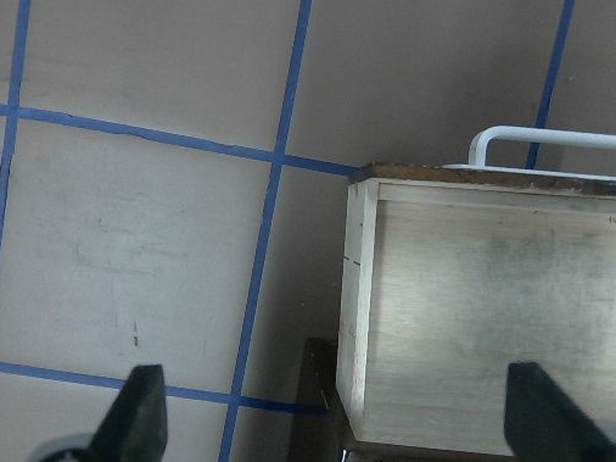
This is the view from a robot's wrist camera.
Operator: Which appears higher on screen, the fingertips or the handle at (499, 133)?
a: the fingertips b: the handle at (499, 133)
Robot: b
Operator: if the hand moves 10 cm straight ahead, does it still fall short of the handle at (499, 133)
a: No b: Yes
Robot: b
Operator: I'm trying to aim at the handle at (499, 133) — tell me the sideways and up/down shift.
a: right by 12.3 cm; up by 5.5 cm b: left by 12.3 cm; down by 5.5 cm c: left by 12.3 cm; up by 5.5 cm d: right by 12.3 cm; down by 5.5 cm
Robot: a
